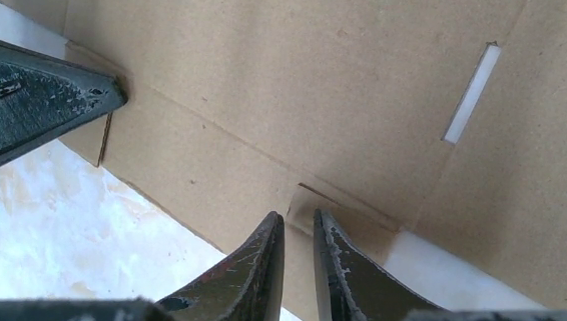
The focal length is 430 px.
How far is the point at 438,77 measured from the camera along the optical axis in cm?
12.0

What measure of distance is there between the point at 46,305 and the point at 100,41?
17.8 centimetres

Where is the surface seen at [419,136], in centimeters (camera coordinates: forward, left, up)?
(12.6, -4.0, 0.7)

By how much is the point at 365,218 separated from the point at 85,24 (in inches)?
5.79

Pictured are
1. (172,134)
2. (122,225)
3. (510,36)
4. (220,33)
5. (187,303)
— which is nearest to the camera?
(187,303)

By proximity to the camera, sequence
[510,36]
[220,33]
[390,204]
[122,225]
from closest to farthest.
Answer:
1. [510,36]
2. [390,204]
3. [220,33]
4. [122,225]

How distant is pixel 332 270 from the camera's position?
9.2 cm

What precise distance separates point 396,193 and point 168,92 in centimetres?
9.8

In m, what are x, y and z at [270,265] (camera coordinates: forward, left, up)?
(0.096, 0.003, -0.023)

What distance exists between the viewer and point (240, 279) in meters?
0.087

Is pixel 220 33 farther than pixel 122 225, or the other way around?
pixel 122 225

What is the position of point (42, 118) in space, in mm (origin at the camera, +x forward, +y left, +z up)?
(173, 93, 16)

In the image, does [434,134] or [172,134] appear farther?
[172,134]

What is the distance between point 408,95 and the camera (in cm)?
12.6

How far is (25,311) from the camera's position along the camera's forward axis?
1.37 inches

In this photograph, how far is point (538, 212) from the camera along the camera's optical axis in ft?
0.370

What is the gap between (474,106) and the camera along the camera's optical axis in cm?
11.7

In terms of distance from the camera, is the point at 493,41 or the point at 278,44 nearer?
the point at 493,41

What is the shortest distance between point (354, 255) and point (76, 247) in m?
0.178

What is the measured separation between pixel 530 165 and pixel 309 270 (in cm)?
8.1

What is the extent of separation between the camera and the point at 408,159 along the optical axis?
12.9 cm

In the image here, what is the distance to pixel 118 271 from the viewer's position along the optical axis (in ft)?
0.700
